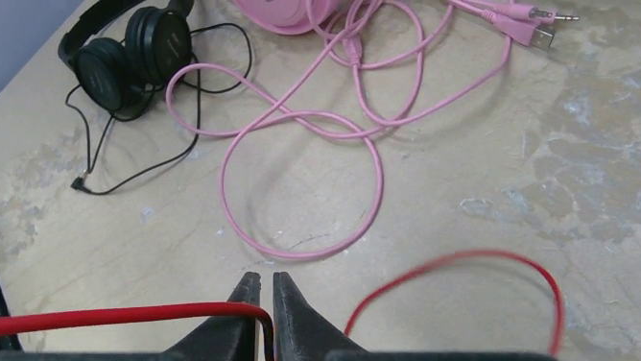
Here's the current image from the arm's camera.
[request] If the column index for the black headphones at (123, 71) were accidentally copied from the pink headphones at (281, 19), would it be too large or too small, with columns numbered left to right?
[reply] too large
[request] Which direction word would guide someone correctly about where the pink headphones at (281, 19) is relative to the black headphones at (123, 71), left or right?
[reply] right
